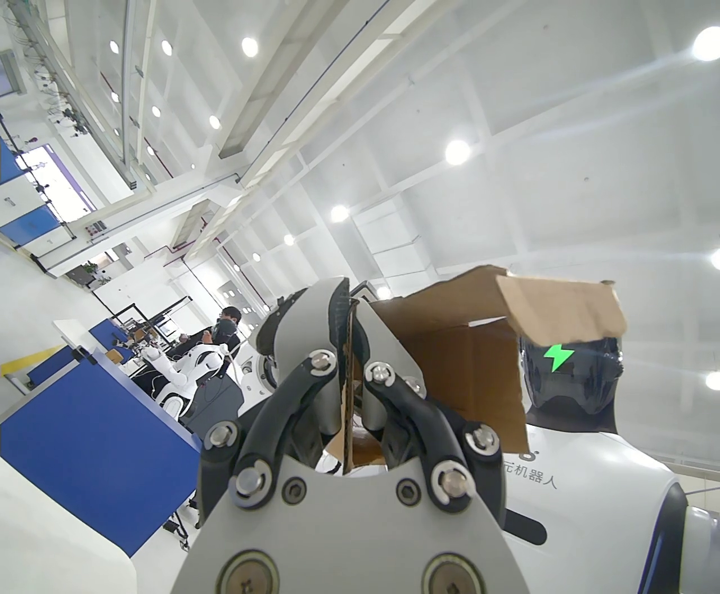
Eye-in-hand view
Who is nearer to the camera, pixel column 75, row 93 or pixel column 203, row 281?

pixel column 75, row 93

Find the depth of pixel column 193, row 217. No need to be exact.

approximately 7.3m

Is pixel column 240, row 268 nearer to the camera than pixel column 58, row 199, or the other way round?

pixel column 58, row 199

What's the depth to pixel column 637, row 394? No need to be exact.

approximately 4.2m

quick q: pixel column 477, row 492 under 0.1m from the cam? (Y/N)

Y

